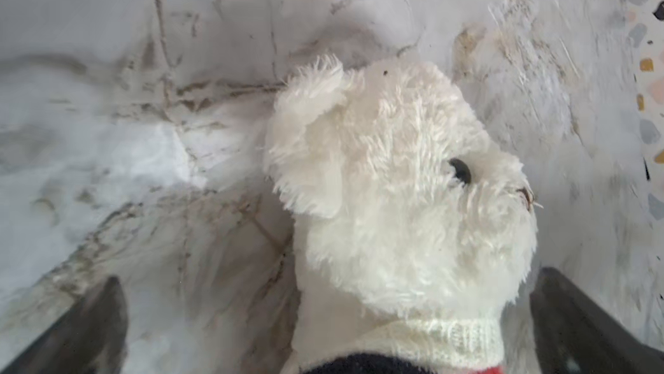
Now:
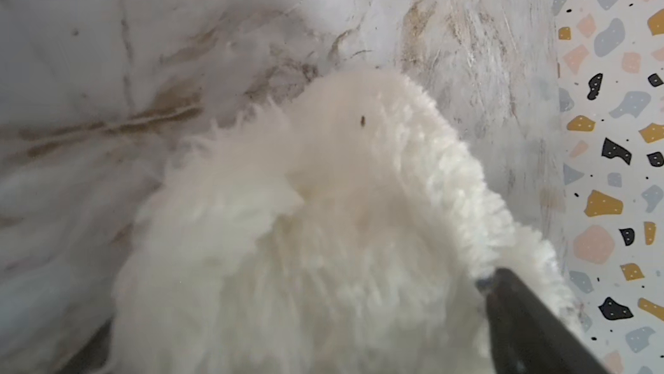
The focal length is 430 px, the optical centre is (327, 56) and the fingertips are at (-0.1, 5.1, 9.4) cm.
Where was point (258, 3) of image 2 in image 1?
[344, 25]
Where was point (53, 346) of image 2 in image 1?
[239, 195]
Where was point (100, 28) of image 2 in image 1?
[262, 35]
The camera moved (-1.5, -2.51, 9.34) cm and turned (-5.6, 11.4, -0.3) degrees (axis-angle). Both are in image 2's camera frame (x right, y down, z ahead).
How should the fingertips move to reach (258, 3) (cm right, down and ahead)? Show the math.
Match in image 1: (344, 25)
Lens distortion: small
Without the rotation = (344, 25) rotated by (5.6, -11.4, 0.3) degrees = (258, -19)
Parallax in y = -19 - 3 = -22 px
Pixels from centre = -19 - 56 = -75 px
Depth = (focal length * move down - pixels from centre * move ahead) / parallax = (430 * (-2.51) - (-75) * 9.34) / (-22) = (-1079.3 - (-700.5)) / (-22) = -378.8 / (-22) = 17.2 cm
Right of the camera = (x - centre x) * depth / focal length = (258 - 327) * 17.2 / 430 = -2.8 cm
Down from the camera = (y - centre y) * depth / focal length = (3 - 56) * 17.2 / 430 = -2.1 cm
From the fingertips = (right, down, depth) - fingertips = (-2.8, -2.1, 17.2) - (-0.1, 5.1, 9.4) = (-2.7, -7.2, 7.8) cm
If I closed now, would that point be between the fingertips? no
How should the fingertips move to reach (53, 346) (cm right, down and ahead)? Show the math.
Match in image 1: (239, 195)
Lens distortion: small
Without the rotation = (239, 195) rotated by (5.6, -11.4, 0.3) degrees = (148, 156)
Parallax in y = 156 - 346 = -190 px
Pixels from centre = 156 - 56 = 100 px
Depth = (focal length * move down - pixels from centre * move ahead) / parallax = (430 * (-2.51) - 100 * 9.34) / (-190) = (-1079.3 - 934) / (-190) = -2013.3 / (-190) = 10.6 cm
Right of the camera ~ -6.8 cm
Down from the camera ~ 6.6 cm
From the fingertips = (right, down, depth) - fingertips = (-6.8, 6.6, 10.6) - (-0.1, 5.1, 9.4) = (-6.7, 1.5, 1.2) cm
If I closed now, would that point be between the fingertips? no
